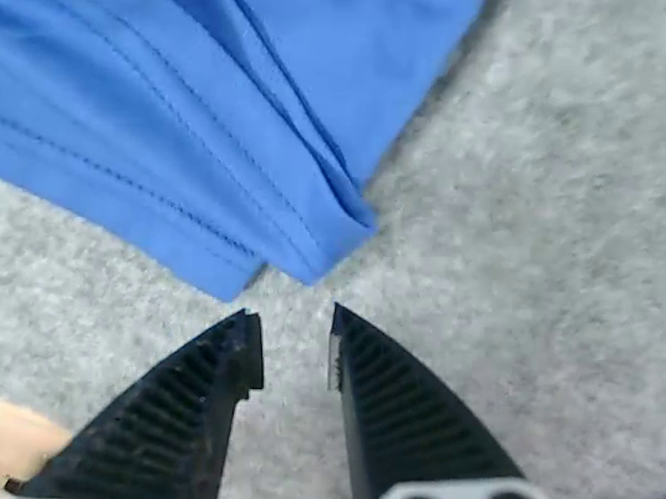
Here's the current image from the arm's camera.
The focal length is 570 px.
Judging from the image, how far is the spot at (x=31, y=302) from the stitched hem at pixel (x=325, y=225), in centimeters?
9.6 centimeters
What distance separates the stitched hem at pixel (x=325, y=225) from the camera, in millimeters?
147 millimeters
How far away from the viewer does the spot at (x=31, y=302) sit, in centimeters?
17.1 centimeters
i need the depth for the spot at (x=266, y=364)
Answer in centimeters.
17.9 centimeters
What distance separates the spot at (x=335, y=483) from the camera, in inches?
8.0 inches
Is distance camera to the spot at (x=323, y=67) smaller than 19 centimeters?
yes
